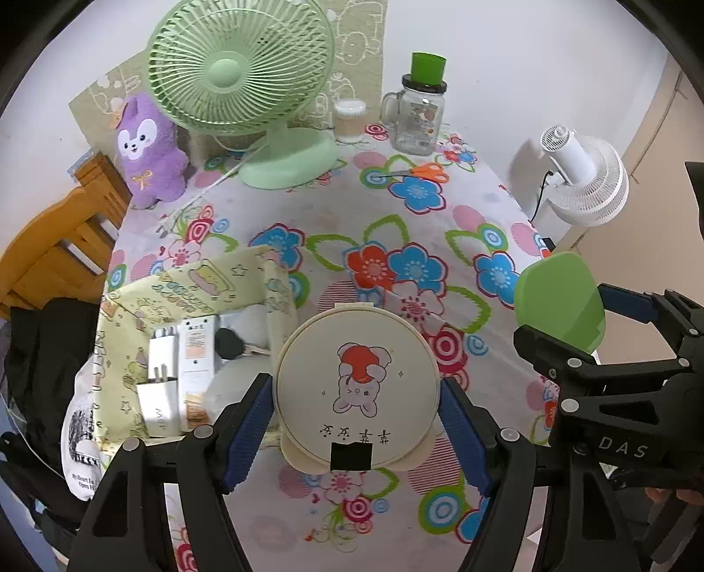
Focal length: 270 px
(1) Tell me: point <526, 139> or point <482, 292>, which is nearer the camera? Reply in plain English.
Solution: Going with point <482, 292>.
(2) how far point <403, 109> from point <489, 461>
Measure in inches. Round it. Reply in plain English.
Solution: The distance is about 18 in.
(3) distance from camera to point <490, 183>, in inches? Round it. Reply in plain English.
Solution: Approximately 15 in.
